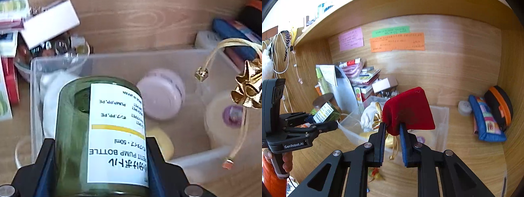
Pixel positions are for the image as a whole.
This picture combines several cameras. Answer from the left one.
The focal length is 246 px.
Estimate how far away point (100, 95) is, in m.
0.102
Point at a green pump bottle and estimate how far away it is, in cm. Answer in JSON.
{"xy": [101, 141], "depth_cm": 9.0}
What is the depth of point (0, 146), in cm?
26.4
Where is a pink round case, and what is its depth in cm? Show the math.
Position in the image: (161, 91)
Edge pixels: (155, 68), (171, 119)
Span in pixels = √((171 - 155)² + (119 - 68)²) = 53 px
True span ≈ 6.4 cm
Distance from the camera = focal length × true span / span in pixels = 246 × 6.4 / 53 = 29.7 cm
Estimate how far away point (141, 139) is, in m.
0.100
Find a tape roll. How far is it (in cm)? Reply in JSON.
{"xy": [224, 120], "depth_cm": 23.1}
